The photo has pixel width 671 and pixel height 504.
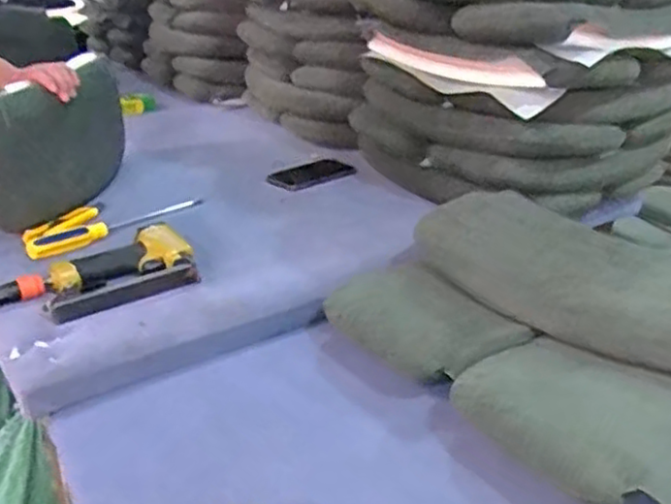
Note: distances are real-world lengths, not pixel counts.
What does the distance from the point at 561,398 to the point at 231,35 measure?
4.130ft

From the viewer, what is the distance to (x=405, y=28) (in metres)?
1.137

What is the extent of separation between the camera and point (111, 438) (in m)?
0.678

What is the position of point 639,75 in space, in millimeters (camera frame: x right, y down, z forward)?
(448, -261, 1025)

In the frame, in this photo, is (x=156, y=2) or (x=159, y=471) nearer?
(x=159, y=471)

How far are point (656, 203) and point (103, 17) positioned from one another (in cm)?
190.4

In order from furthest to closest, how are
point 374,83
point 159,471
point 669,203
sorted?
point 669,203 → point 374,83 → point 159,471

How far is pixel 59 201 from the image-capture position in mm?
1050

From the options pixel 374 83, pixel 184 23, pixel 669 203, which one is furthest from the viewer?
pixel 669 203

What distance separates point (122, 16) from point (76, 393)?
1572 mm

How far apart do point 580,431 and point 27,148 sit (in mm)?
796

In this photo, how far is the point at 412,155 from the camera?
1.199 meters

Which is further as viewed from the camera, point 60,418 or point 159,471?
point 60,418

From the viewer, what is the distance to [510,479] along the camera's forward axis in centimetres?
64.9

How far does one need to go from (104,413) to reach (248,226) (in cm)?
41.5

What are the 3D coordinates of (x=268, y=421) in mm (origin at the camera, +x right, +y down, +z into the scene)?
(-69, 173, 709)

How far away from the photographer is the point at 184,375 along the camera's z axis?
76.3 cm

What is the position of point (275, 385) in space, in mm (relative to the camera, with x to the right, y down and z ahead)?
(-65, 145, 757)

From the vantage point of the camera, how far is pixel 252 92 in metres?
1.622

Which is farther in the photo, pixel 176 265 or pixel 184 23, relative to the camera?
pixel 184 23

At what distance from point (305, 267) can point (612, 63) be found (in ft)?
1.624

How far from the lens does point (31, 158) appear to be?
979mm

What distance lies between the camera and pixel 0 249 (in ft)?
3.104
